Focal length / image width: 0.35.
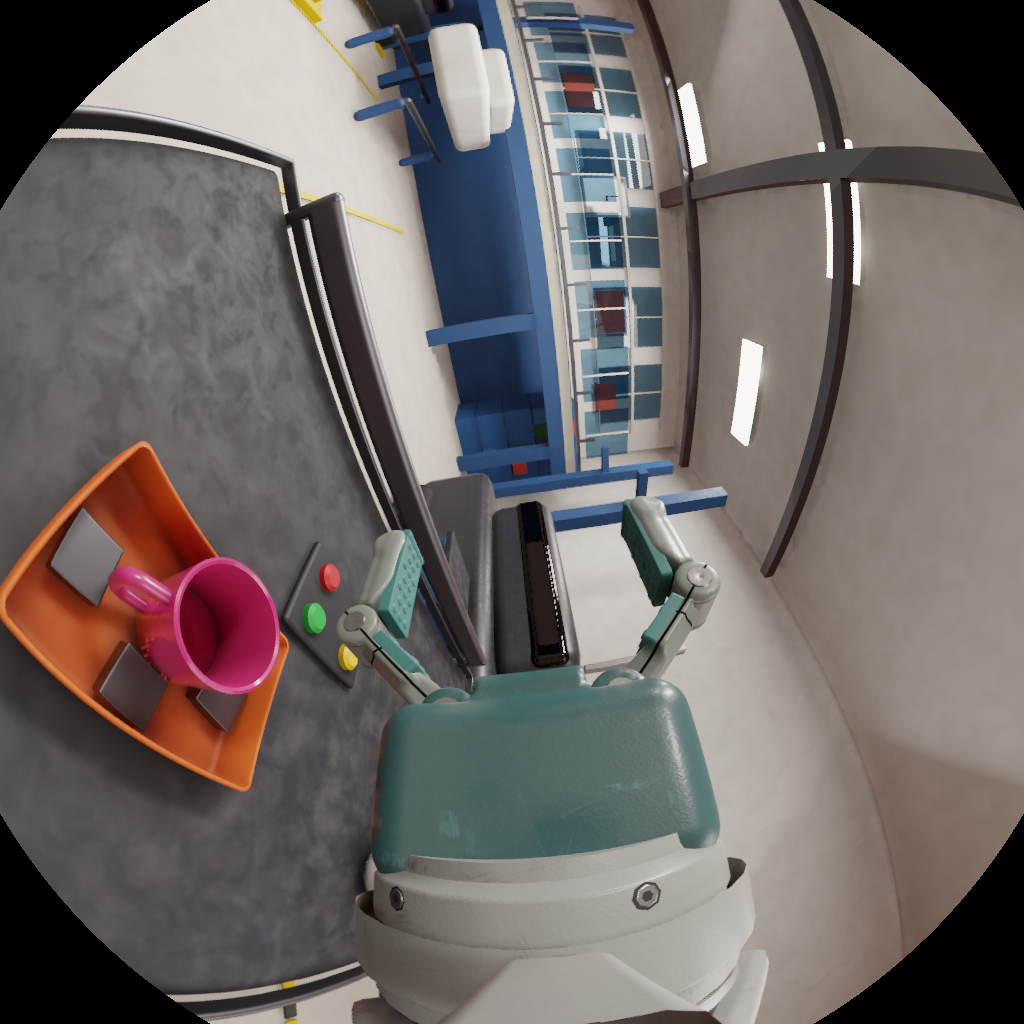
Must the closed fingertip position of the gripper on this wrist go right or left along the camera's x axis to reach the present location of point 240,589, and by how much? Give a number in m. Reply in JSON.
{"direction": "left", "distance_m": 0.197}

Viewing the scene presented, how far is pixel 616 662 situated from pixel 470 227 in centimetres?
756.8

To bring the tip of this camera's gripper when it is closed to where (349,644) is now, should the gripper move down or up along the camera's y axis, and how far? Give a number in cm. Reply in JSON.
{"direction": "down", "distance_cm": 2.9}

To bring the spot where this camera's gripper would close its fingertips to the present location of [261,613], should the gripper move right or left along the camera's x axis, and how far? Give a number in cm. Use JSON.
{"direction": "left", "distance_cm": 18.1}

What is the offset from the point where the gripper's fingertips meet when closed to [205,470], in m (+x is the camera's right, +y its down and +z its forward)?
(-0.282, -0.044, 0.122)

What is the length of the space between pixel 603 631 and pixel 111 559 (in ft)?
18.115

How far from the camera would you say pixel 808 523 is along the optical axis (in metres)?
4.019

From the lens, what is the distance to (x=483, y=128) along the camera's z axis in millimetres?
2794

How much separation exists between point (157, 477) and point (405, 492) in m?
0.487

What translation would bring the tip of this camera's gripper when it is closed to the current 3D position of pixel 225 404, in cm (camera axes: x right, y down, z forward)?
(-29.1, -11.4, 14.9)

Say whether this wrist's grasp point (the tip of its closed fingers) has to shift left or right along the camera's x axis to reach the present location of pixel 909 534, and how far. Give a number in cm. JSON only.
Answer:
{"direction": "right", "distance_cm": 429.5}

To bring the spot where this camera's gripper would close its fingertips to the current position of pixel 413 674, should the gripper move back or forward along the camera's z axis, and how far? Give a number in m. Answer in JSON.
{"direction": "back", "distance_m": 0.044}

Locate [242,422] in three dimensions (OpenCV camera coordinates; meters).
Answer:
(-0.286, -0.095, 0.297)

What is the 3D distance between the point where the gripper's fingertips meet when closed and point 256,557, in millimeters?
327

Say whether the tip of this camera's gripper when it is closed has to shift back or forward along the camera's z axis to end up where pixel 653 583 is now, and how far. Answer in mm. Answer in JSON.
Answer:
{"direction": "back", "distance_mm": 27}

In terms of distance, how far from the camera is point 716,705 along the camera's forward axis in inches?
148.40

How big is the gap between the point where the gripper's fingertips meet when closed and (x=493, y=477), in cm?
762.1

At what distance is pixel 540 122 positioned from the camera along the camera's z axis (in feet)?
9.554

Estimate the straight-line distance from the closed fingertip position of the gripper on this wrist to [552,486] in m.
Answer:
6.282

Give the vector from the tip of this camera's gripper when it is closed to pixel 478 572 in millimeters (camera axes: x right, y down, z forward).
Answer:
(-224, 395, 2228)
